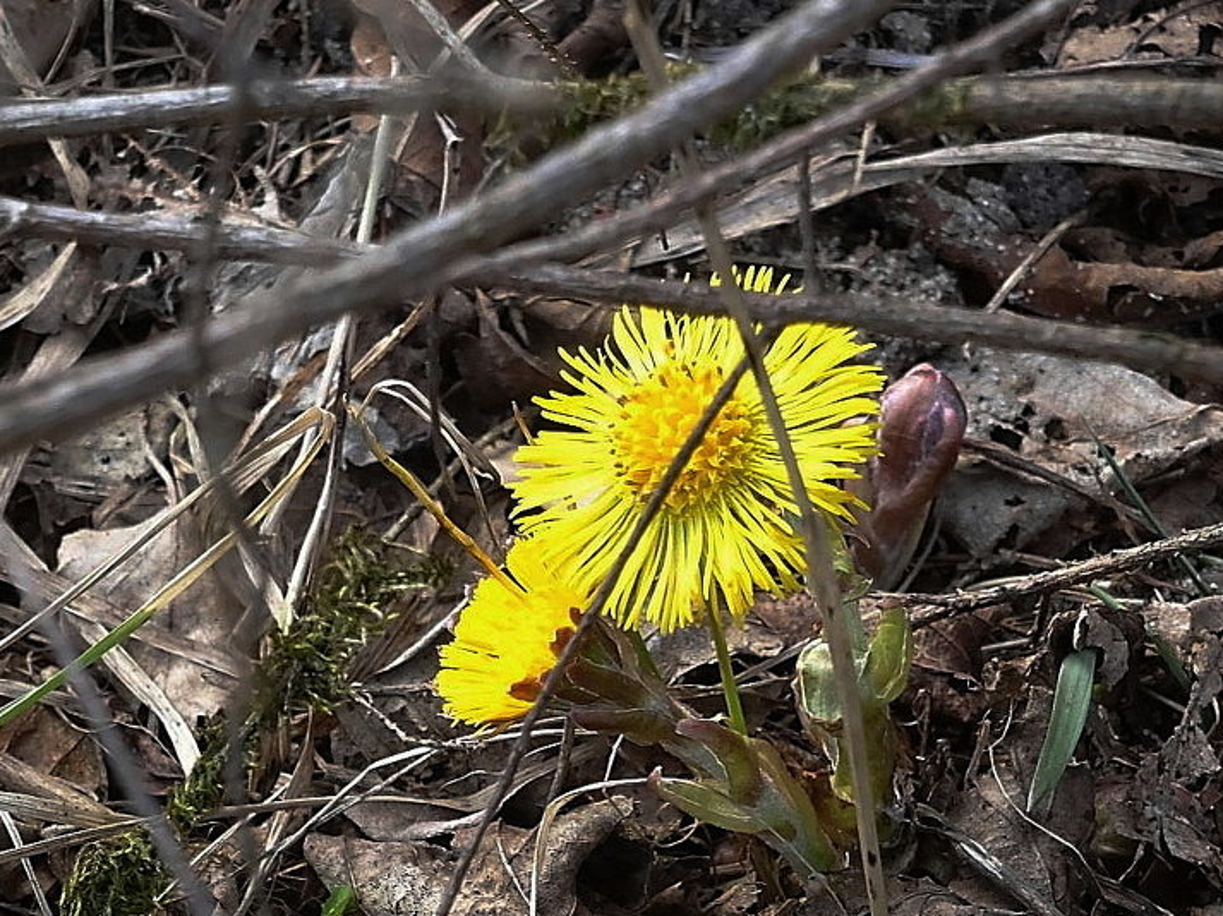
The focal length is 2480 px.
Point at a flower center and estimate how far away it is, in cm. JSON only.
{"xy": [669, 431], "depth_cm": 19.8}
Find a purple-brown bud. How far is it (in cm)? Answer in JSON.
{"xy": [908, 470], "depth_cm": 21.3}
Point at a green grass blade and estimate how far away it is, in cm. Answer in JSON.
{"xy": [1064, 723], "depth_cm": 20.4}
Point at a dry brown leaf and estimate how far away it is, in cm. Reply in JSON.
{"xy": [486, 904], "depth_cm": 20.4}
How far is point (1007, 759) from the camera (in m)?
0.209
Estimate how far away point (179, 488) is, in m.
0.250
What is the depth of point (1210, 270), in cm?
23.9
